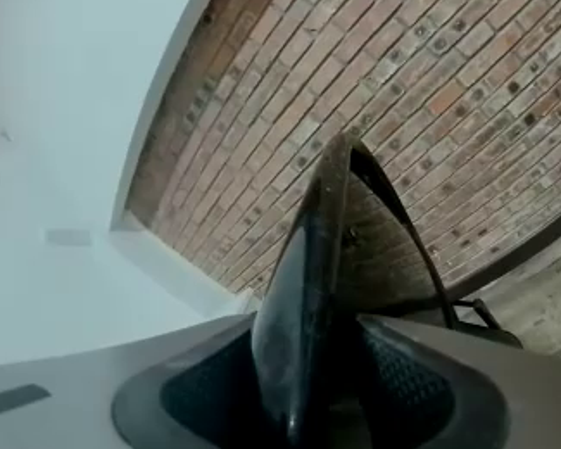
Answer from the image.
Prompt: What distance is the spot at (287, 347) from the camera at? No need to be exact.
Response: 0.09 m

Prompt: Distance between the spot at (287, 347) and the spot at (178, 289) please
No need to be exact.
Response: 1.32 m

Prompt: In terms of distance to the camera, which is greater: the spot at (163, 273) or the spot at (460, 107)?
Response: the spot at (163, 273)

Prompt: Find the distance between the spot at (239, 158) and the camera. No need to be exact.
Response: 0.89 m

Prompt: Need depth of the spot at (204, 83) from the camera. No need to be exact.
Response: 0.77 m

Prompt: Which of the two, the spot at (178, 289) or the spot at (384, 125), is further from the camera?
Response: the spot at (178, 289)

